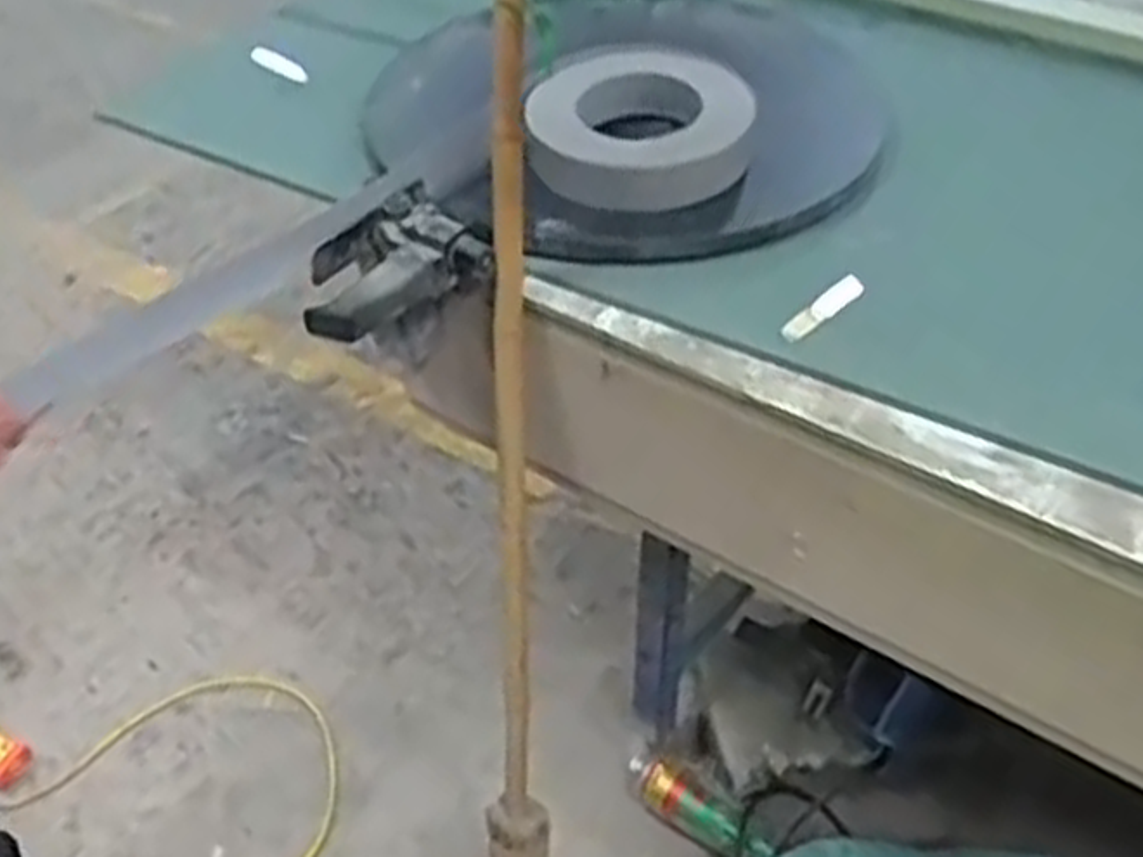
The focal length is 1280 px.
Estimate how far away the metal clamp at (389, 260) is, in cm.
103.4
